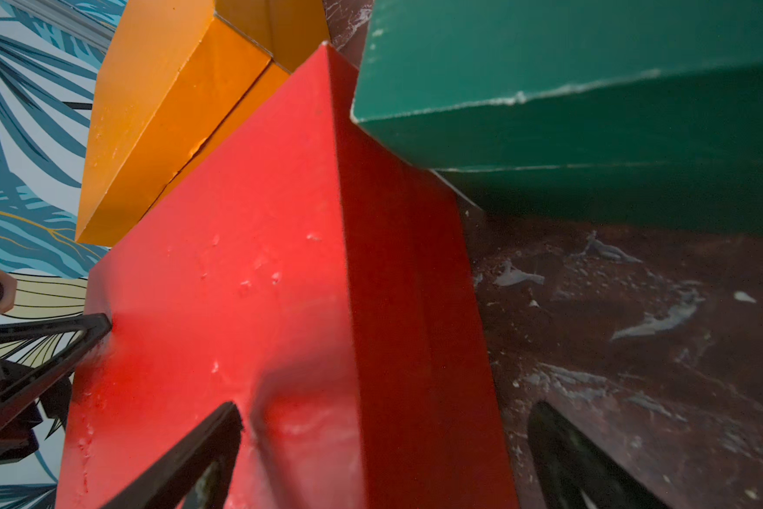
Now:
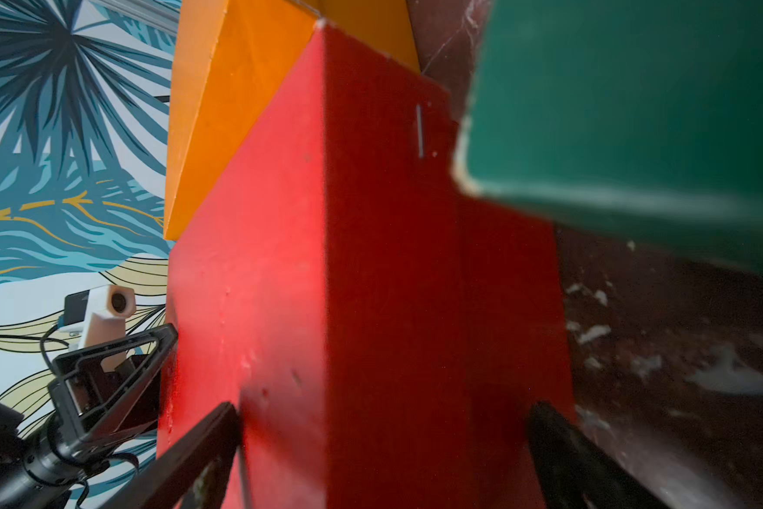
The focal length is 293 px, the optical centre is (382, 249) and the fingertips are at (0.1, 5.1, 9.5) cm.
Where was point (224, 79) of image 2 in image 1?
[187, 89]
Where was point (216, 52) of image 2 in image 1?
[185, 68]
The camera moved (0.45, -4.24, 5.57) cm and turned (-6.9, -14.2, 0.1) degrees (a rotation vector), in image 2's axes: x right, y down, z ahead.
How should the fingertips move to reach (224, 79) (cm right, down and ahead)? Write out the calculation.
In image 1: (187, 89)
Lens distortion: small
With the camera's turn undone = (187, 89) rotated by (6.9, 14.2, -0.1) degrees = (269, 64)
Disparity in x = 269 - 224 = 45 px
Pixels from centre = 269 - 382 = -113 px
Depth = (focal length * move right - pixels from centre * move ahead) / disparity = (293 * 0.45 - (-113) * 5.57) / 45 = (131.85 - (-629.41)) / 45 = 761.26 / 45 = 16.9 cm
Right of the camera ≈ -9.1 cm
Down from the camera ≈ -9.1 cm
Offset = (right, down, depth) - fingertips = (-9.1, -9.1, 16.9) - (0.1, 5.1, 9.5) = (-9.2, -14.2, 7.4) cm
If I closed now, would that point be between the fingertips? no
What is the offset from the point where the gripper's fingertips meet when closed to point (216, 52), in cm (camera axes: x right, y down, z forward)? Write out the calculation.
In image 1: (185, 68)
Lens distortion: small
With the camera's turn undone = (185, 68) rotated by (6.9, 14.2, -0.1) degrees = (266, 43)
Disparity in x = 266 - 216 = 50 px
Pixels from centre = 266 - 382 = -116 px
Depth = (focal length * move right - pixels from centre * move ahead) / disparity = (293 * 0.45 - (-116) * 5.57) / 50 = (131.85 - (-646.12)) / 50 = 777.97 / 50 = 15.6 cm
Right of the camera ≈ -8.8 cm
Down from the camera ≈ -9.8 cm
Offset = (right, down, depth) - fingertips = (-8.8, -9.8, 15.6) - (0.1, 5.1, 9.5) = (-8.9, -14.9, 6.1) cm
If I closed now, would that point be between the fingertips? no
